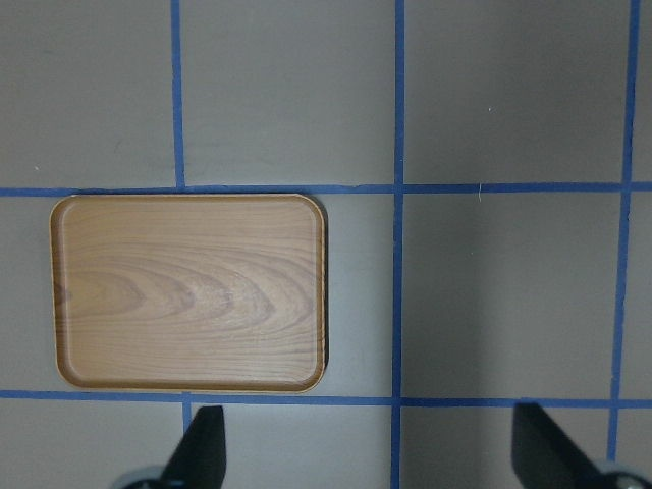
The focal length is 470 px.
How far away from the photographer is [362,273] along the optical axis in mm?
525

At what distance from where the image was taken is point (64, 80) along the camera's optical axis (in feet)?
1.717

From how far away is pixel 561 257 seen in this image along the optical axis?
0.512 m

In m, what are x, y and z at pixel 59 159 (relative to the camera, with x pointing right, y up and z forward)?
(-0.306, 0.095, 0.531)

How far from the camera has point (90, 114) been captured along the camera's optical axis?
0.525 m

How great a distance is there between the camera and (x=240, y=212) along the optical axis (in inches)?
20.65

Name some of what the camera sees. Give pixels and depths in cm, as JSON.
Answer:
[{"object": "tray", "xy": [187, 289], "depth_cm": 53.5}]

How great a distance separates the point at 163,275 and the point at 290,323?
15.4 cm

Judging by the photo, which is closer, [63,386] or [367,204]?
[367,204]

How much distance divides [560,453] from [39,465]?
0.643m

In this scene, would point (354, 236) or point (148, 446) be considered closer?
point (354, 236)

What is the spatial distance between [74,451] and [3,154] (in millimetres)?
358

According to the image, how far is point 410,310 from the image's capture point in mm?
525

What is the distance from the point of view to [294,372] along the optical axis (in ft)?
1.757

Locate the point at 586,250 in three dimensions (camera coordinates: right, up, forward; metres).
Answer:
(0.277, -0.007, 0.510)

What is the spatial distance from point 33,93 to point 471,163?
493 mm

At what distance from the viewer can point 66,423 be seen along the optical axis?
55.8 centimetres
